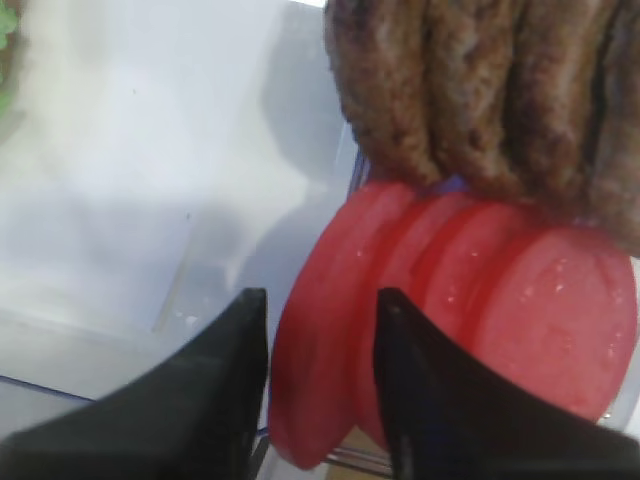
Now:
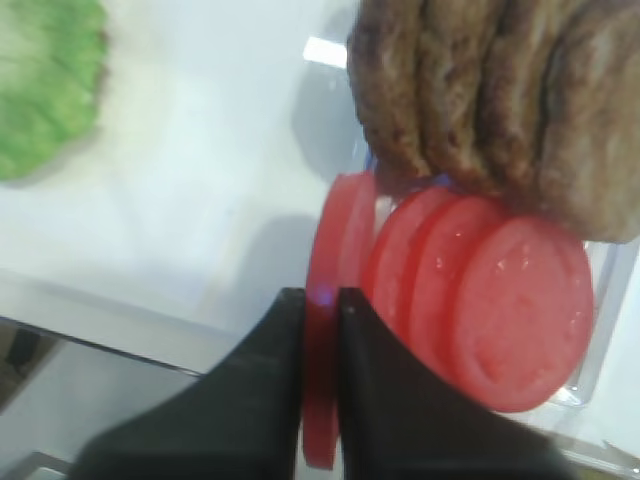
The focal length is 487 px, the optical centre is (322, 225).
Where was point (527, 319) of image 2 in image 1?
[559, 351]
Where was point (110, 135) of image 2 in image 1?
[36, 125]
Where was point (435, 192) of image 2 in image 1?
[448, 201]
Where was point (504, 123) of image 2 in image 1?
[547, 118]
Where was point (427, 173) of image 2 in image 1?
[437, 178]
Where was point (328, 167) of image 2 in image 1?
[309, 160]
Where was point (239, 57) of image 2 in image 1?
[191, 20]
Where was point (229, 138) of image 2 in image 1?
[185, 126]
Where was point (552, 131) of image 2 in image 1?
[612, 127]
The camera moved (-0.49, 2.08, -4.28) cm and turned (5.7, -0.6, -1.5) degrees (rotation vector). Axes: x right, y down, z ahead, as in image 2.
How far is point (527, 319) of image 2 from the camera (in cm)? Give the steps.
Same point in image 1: (559, 351)
Lens distortion: small
Corrected for the turn = (559, 351) rotated by (-5.7, 0.6, 1.5) degrees = (569, 412)
Disparity in y = 412 - 319 = 93 px
Pixels from centre = 412 - 225 = 187 px
Depth = (focal length × move down - pixels from centre × move ahead) / disparity = (487 × 2.08 - 187 × (-4.28)) / 93 = (1012.96 - (-800.36)) / 93 = 1813.32 / 93 = 19.5 cm
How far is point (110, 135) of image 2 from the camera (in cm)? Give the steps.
Same point in image 1: (36, 125)
Lens distortion: small
Corrected for the turn = (36, 125) rotated by (-5.7, 0.6, 1.5) degrees = (49, 168)
Disparity in x = 49 - 110 = -61 px
Pixels from centre = 49 - 322 = -273 px
Depth = (focal length × move right - pixels from centre × move ahead) / disparity = (487 × (-0.49) - (-273) × (-4.28)) / (-61) = (-238.63 - 1168.44) / (-61) = -1407.07 / (-61) = 23.1 cm
